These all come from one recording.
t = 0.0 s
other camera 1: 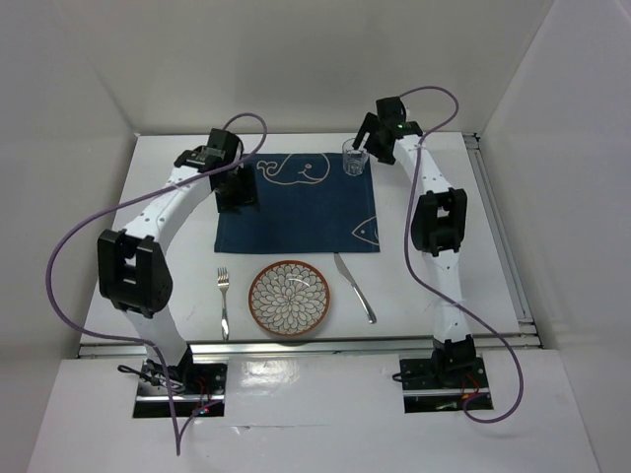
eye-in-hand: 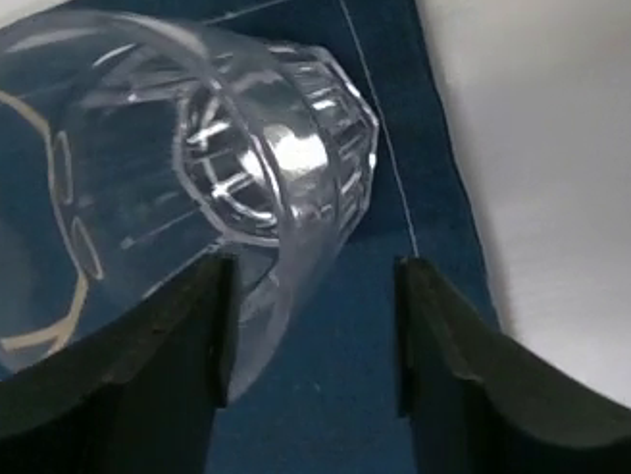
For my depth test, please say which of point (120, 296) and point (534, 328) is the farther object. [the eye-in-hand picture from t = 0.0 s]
Point (120, 296).
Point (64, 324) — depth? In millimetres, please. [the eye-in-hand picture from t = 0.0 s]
Roughly 267 mm.
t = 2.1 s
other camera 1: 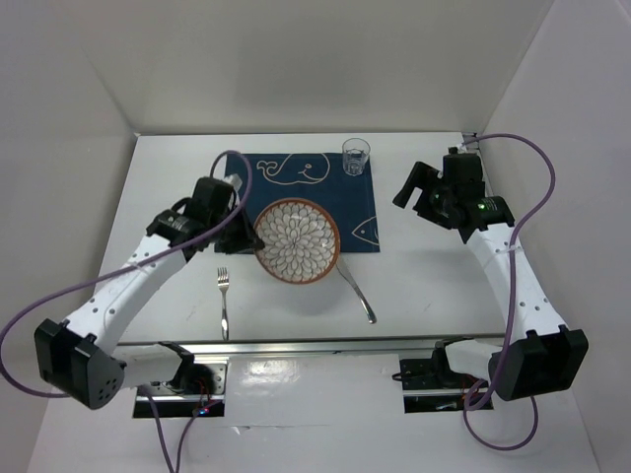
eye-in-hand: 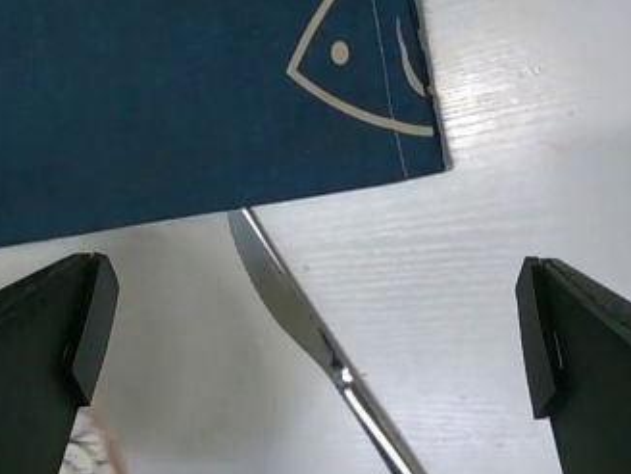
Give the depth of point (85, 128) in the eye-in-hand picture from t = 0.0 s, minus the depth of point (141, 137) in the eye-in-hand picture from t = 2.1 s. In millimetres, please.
-202 mm.
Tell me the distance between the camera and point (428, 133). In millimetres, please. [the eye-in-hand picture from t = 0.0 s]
Roughly 207 mm.
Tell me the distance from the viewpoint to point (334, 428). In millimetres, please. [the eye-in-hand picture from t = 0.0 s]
Roughly 246 mm.
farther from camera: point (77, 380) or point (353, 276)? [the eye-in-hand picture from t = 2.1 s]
Point (353, 276).
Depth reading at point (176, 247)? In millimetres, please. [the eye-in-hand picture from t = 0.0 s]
Roughly 233 mm.
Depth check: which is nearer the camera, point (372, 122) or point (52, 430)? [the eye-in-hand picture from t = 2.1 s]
Point (52, 430).
